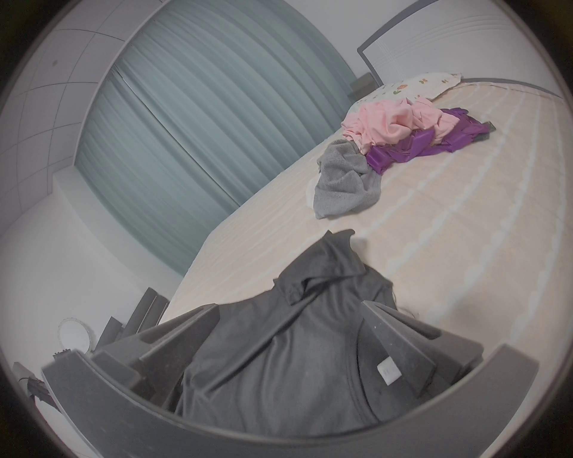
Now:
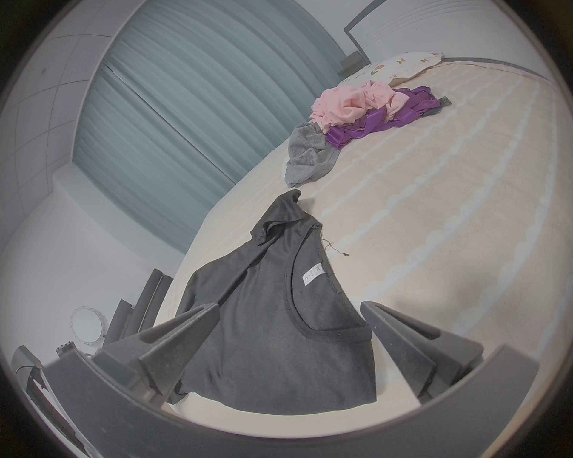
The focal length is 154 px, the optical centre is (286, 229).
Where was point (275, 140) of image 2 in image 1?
[284, 162]
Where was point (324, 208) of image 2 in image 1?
[388, 257]
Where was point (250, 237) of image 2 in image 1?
[270, 285]
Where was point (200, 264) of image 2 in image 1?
[199, 301]
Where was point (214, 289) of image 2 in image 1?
[221, 352]
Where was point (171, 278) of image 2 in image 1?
[167, 300]
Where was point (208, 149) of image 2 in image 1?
[214, 168]
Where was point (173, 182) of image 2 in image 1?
[175, 199]
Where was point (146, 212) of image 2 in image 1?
[145, 228]
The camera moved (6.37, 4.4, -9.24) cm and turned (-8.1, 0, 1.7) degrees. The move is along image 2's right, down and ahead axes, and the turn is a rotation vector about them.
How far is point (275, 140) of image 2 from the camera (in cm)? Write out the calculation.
Same point in image 1: (284, 162)
Lens distortion: too large to triangulate
Depth by eye ≈ 137.8 cm
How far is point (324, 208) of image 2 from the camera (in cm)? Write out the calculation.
Same point in image 1: (388, 257)
Lens distortion: too large to triangulate
Depth by eye ≈ 27.1 cm
